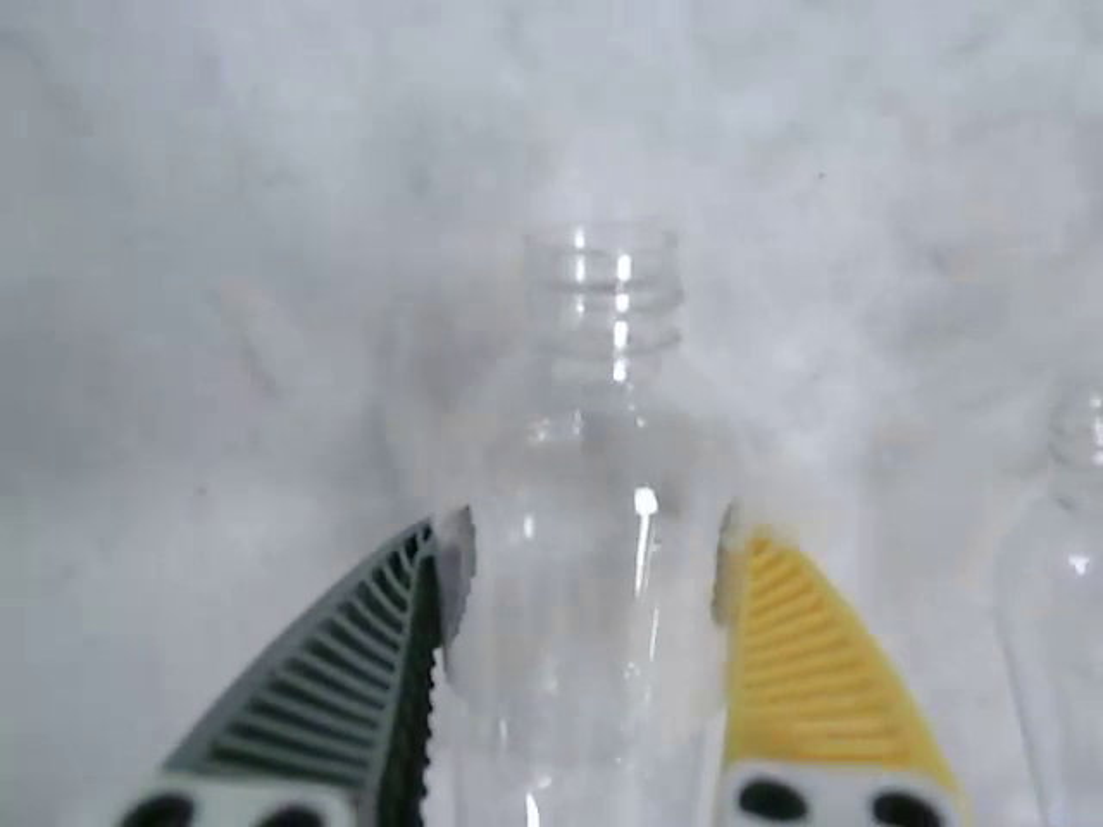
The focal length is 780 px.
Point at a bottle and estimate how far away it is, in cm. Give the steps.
Position in the image: (592, 460)
Edges: (436, 525), (721, 525)
Size in pixels = 721 - 436 = 285 px
Physical size ≈ 5.0 cm
Distance from the camera = focal length * physical size / size in pixels = 780 * 5.0 / 285 = 13.7 cm
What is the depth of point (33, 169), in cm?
11.2
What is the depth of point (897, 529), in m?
0.13
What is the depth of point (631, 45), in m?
0.11
